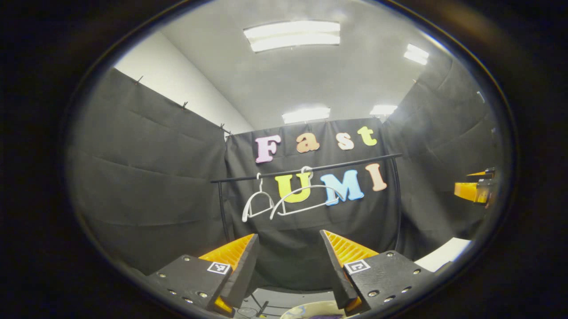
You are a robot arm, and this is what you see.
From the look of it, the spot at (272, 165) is 1.43 m from the camera.
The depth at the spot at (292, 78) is 2.02 m.
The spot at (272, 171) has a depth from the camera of 1.40 m.
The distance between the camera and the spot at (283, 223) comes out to 1.10 m.
